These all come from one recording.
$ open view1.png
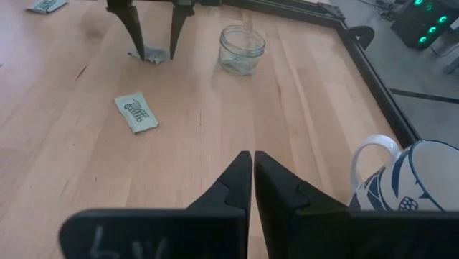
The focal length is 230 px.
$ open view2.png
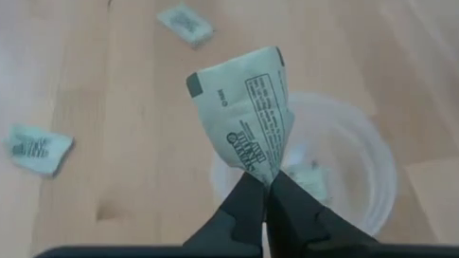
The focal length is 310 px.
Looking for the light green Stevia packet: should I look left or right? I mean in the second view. Left
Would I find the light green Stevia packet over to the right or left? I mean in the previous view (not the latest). Left
